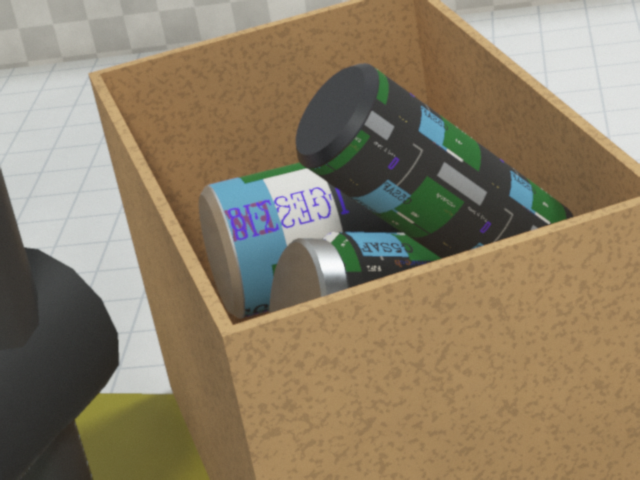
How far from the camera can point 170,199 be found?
893 mm

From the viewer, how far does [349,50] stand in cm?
88.6

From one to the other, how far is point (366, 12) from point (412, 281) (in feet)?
1.005

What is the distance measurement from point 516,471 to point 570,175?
0.485ft

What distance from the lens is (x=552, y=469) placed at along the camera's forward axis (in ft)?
2.234

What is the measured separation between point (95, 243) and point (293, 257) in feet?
1.429

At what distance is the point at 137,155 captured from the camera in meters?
0.747

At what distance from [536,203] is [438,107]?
8.86 inches

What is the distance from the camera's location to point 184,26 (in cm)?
143.1

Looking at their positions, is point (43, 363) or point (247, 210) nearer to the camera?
point (43, 363)

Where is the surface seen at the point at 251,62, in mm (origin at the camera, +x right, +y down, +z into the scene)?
(-40, -102, 870)

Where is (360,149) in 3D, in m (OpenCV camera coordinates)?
(0.017, -0.038, 0.638)

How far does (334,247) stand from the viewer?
2.359 ft

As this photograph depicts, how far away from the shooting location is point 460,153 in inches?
26.04

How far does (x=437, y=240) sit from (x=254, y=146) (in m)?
0.244

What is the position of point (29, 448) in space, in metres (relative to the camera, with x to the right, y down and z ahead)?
(-0.118, 0.084, 0.610)

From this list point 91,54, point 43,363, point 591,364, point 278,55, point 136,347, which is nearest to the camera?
point 43,363

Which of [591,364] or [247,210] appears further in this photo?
[247,210]

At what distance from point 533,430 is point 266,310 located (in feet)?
0.631

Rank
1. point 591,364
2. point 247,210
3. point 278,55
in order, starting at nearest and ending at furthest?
point 591,364 → point 247,210 → point 278,55

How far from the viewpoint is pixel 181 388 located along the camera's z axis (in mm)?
873

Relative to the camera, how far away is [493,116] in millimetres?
809

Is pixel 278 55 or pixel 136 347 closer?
pixel 278 55
